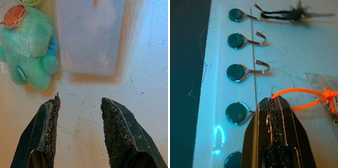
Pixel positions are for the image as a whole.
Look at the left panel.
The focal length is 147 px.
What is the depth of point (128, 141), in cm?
7.0
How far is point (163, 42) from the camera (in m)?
0.114
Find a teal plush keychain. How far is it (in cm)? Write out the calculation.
Location: (30, 57)
Endpoints: (1, 44), (57, 44)
Apparent span = 57 − 1 = 56 px
Actual span ≈ 5.8 cm
Distance from the camera = focal length × actual span ÷ apparent span = 147 × 5.8 ÷ 56 = 15.2 cm
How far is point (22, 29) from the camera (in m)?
0.143
